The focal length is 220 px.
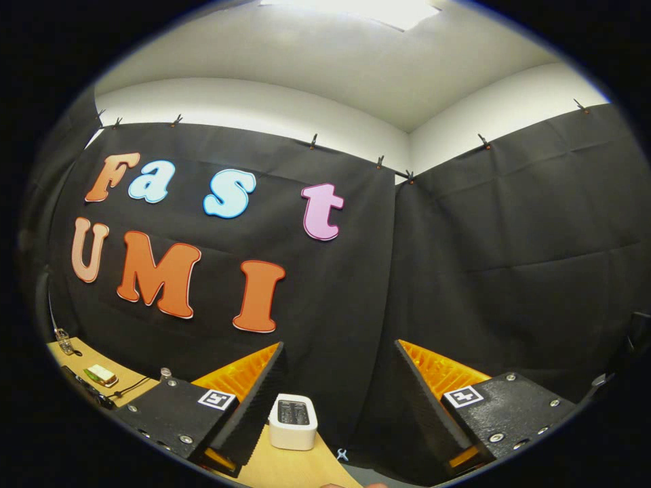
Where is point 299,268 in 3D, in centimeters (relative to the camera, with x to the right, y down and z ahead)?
(-9.5, 9.7, 80.7)

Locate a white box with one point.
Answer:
(293, 422)

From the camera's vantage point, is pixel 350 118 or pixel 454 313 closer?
pixel 454 313

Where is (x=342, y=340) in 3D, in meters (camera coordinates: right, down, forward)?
(0.064, 0.405, 0.759)

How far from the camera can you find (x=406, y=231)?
931mm

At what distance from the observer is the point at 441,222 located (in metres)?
0.781

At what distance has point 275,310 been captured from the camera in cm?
74.6

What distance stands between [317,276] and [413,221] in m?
0.485

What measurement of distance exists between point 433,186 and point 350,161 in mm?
390

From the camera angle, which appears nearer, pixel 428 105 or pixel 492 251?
pixel 492 251

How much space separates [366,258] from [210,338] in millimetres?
687

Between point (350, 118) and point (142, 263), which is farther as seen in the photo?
point (350, 118)

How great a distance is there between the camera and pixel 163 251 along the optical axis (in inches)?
26.01

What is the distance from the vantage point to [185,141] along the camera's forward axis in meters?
0.756

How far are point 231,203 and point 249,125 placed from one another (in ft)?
4.310

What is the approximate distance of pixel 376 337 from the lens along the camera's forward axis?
79.2 centimetres

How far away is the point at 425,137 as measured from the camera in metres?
1.728

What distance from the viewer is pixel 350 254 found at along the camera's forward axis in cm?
86.7
